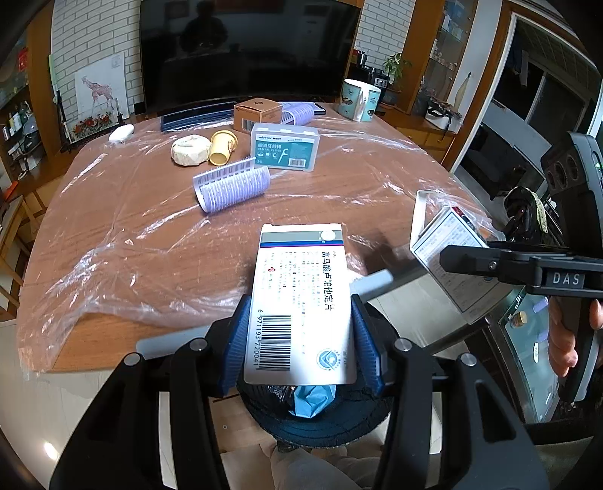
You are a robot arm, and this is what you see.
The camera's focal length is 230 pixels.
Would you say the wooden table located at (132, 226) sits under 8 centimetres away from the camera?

no

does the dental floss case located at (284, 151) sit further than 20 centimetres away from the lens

yes

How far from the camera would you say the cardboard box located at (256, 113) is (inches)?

11.7

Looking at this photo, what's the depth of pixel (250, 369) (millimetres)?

89

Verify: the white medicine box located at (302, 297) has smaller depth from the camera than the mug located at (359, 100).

yes

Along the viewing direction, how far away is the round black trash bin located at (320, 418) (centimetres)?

32.6

